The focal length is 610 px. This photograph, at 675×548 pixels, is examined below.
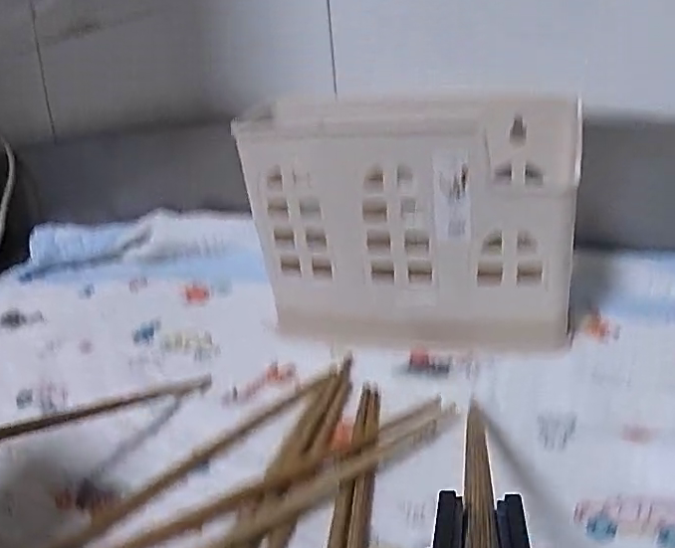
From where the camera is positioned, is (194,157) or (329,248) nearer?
(329,248)

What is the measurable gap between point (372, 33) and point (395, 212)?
0.627 feet

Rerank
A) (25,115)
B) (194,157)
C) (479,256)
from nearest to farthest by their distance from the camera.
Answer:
(479,256), (194,157), (25,115)

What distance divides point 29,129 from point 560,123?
0.554 meters

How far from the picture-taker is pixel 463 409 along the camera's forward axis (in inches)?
12.36

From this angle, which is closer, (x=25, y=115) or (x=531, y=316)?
(x=531, y=316)

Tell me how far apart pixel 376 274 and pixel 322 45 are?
0.708 ft

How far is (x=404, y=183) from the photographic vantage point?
319 millimetres

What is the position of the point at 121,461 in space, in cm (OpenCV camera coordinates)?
(-12.5, 10.0, 32.0)

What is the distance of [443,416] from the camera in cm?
31.0

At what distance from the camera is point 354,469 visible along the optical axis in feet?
0.909

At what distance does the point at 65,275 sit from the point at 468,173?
419 mm

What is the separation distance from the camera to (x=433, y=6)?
1.379ft

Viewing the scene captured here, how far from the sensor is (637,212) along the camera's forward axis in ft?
1.348

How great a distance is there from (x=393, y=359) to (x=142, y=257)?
0.291 m

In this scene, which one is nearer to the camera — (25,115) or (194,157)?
(194,157)

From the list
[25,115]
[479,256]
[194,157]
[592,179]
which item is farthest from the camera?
[25,115]

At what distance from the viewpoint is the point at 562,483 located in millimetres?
256

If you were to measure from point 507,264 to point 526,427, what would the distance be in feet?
0.297

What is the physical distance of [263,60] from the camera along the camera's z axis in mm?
488

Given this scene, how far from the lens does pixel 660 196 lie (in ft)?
1.310

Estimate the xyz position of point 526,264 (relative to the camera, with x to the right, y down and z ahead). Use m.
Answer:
(0.103, -0.006, 0.325)

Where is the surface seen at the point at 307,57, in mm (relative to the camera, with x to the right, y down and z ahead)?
(-30, -174, 473)
